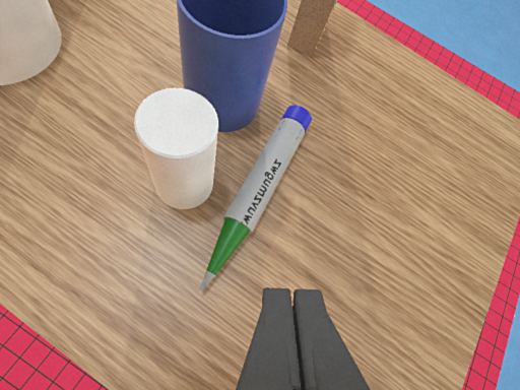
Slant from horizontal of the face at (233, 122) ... 89 degrees
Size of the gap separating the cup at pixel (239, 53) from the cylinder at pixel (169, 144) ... 22 mm
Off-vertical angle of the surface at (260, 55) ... 1 degree
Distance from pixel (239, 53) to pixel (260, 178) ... 63 mm
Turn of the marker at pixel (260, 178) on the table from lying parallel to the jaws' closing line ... 65 degrees
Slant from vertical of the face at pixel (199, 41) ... 0 degrees
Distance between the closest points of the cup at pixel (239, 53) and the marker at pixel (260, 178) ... 15 mm
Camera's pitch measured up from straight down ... 23 degrees
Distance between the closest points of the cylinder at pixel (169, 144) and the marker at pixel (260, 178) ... 14 mm
